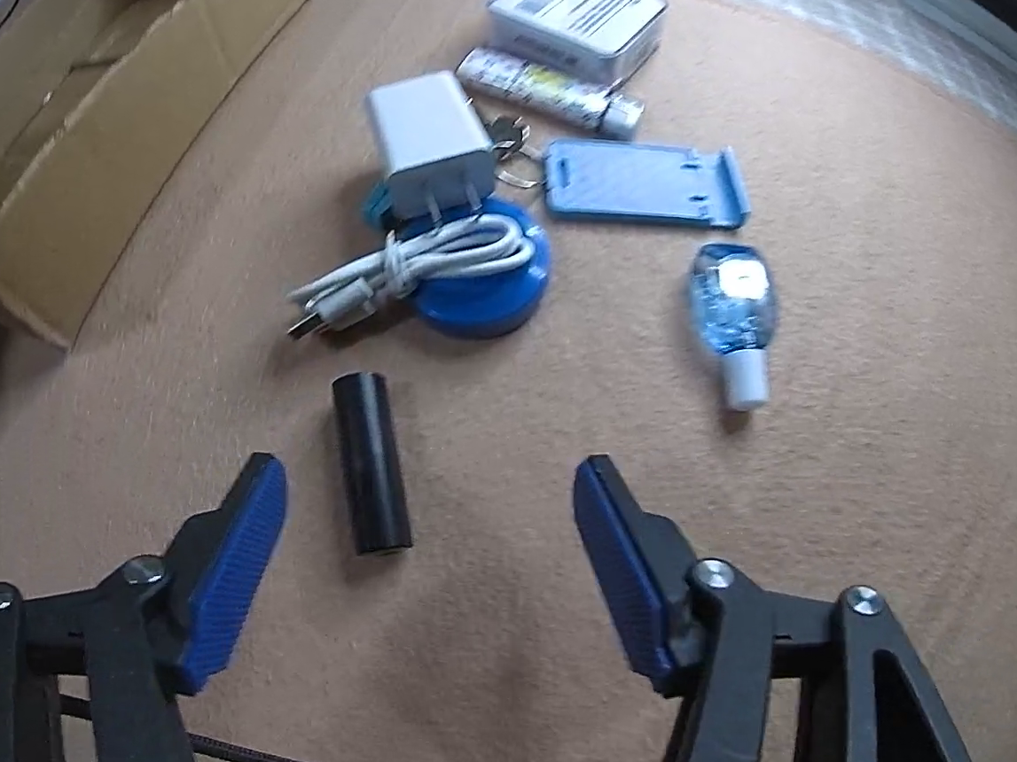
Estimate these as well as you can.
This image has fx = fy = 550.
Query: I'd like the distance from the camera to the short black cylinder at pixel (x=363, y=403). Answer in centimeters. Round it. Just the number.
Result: 15
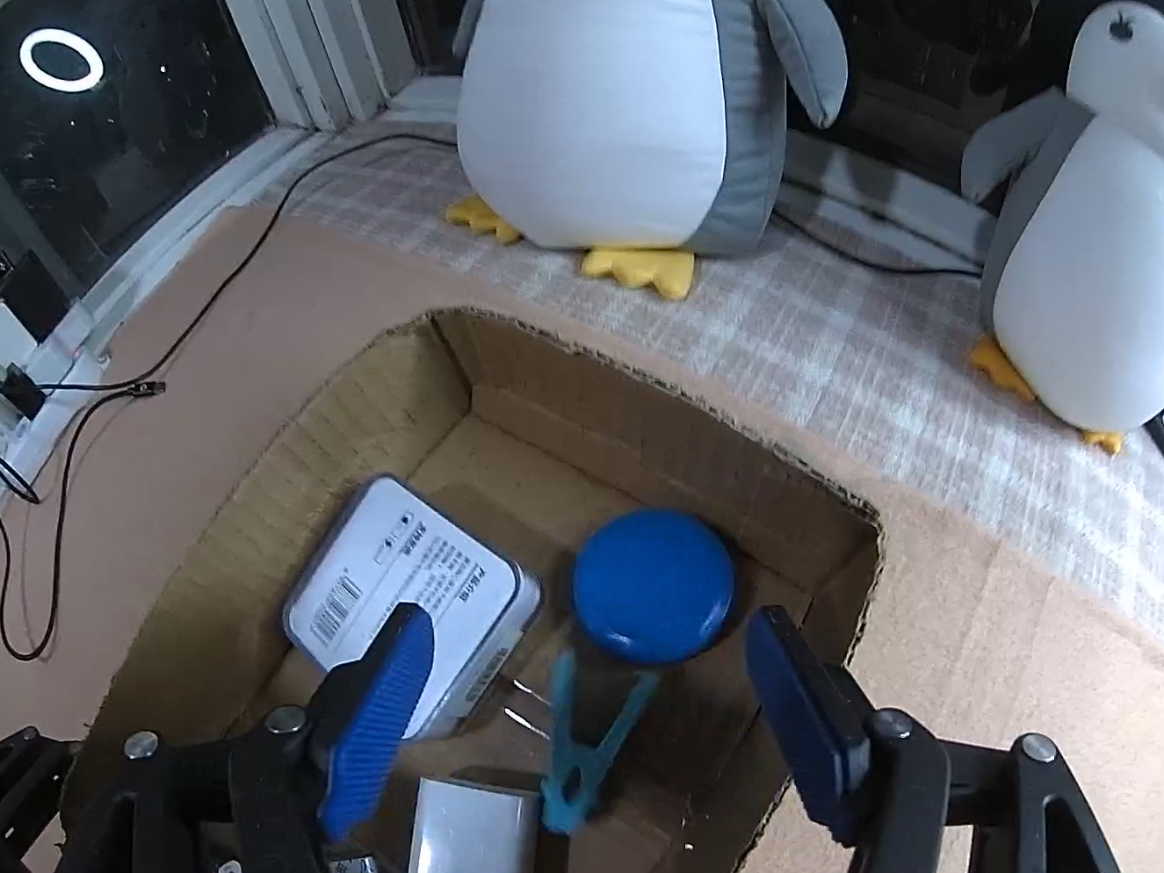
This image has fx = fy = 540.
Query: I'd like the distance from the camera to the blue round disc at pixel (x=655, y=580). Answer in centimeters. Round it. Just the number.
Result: 16
